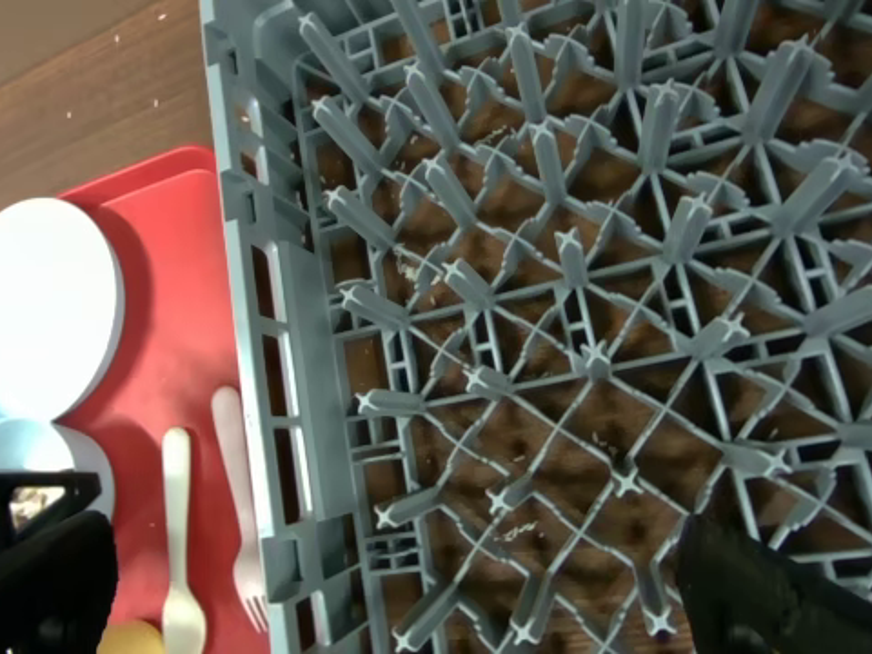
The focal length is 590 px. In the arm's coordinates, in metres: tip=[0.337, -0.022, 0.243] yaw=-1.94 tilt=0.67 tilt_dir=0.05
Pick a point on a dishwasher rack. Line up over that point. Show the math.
Dishwasher rack: pixel (585, 271)
Spot straight below the gripper: (534, 464)
Offset right in the image: about 0.033 m
Offset up in the image: about 0.102 m
Image right, in the arm's axes = (cos(yaw), sin(yaw)) = (cos(-1.94), sin(-1.94)) = (-0.361, -0.933)
Image up, in the arm's axes = (-sin(yaw), cos(yaw)) = (0.933, -0.361)
Move = offset right * image right + offset up * image up = 0.033 * (-0.361, -0.933) + 0.102 * (0.933, -0.361) = (0.083, -0.068) m
Target = tip + move = (0.337, -0.022) + (0.083, -0.068) = (0.420, -0.090) m
Distance to move = sqrt(0.083^2 + (-0.068)^2) = 0.107 m
Lined up to begin with (within 0.02 m)? 0.107 >= 0.02, so no
